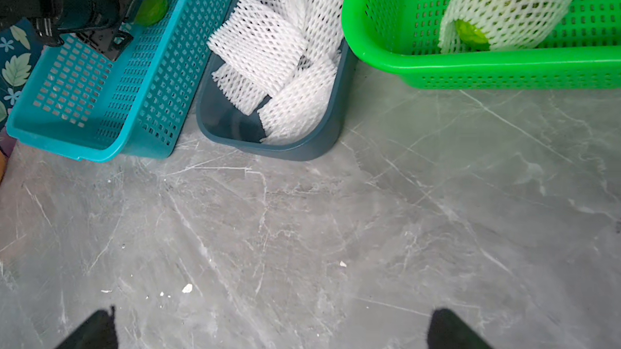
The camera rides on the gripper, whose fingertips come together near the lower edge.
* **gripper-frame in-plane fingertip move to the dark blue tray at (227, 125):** 1.8 inches left, 3.8 inches down
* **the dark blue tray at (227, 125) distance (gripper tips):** 13.4 inches
